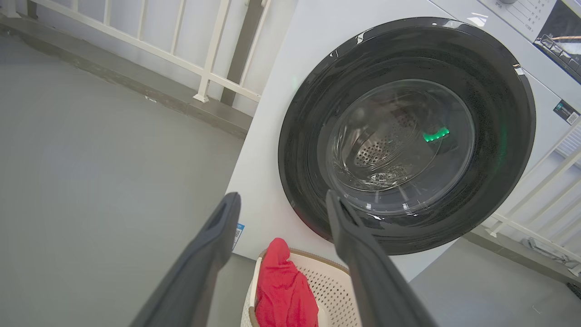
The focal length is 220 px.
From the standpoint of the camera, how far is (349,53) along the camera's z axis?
33.4cm

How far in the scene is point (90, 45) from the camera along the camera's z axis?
1105mm

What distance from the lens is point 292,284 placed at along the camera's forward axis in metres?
0.46

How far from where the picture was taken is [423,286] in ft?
2.74

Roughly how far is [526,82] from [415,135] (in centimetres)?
18.2

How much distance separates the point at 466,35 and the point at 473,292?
115.4cm

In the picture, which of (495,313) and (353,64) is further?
(495,313)

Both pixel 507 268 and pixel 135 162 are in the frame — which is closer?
pixel 135 162

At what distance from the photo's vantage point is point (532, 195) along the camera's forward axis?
1152 mm

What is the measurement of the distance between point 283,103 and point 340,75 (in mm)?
108

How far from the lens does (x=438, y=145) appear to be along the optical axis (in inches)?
17.68

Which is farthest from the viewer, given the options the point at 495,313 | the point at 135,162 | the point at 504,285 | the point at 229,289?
the point at 504,285

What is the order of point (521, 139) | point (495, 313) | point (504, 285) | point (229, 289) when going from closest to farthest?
point (521, 139)
point (229, 289)
point (495, 313)
point (504, 285)

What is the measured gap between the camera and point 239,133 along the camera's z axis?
100.6 cm

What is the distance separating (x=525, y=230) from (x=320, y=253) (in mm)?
1484

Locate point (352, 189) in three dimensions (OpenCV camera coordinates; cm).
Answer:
(14.5, 7.4, 50.1)

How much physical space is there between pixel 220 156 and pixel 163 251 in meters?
0.47

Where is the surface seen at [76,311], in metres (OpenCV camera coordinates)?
(-0.380, 0.281, 0.378)

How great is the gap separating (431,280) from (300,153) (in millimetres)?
907

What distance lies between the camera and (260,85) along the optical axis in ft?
3.62

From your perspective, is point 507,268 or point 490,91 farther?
point 507,268

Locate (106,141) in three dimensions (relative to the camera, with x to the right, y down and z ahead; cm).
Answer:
(-62.2, -5.2, 75.3)

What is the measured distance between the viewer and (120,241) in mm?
512
